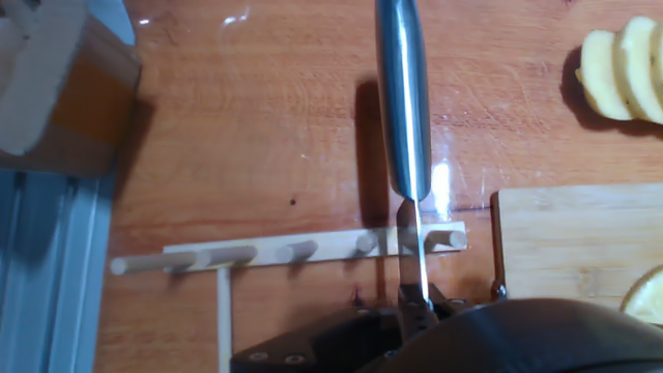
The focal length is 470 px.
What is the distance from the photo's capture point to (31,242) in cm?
36.5

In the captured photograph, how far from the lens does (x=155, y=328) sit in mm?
346

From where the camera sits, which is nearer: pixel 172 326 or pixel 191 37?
pixel 172 326

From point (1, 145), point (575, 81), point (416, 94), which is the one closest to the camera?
point (416, 94)

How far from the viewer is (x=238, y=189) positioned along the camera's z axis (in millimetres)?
354

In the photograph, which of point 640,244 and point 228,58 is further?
point 228,58

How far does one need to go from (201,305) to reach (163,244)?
2.15 inches

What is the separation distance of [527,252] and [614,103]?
0.12 meters

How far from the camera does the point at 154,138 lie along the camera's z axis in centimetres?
36.6

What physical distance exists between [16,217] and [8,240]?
19 mm

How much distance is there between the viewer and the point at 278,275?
0.34 metres

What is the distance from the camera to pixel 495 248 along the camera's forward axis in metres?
0.33

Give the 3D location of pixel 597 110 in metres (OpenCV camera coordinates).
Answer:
(0.174, -0.053, 0.317)

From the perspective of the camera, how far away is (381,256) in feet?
1.10

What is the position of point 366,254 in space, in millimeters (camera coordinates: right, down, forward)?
(19, 46, 325)

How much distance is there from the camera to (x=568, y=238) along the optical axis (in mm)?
311

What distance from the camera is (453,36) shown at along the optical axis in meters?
0.36

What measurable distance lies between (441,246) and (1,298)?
33.7 centimetres

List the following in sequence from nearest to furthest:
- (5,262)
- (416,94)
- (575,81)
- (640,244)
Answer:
(416,94)
(640,244)
(575,81)
(5,262)

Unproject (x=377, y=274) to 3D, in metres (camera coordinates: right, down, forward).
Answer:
(0.028, 0.061, 0.336)

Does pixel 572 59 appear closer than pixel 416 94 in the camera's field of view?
No

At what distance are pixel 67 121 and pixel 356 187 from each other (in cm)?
19.6

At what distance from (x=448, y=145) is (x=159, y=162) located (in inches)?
8.68
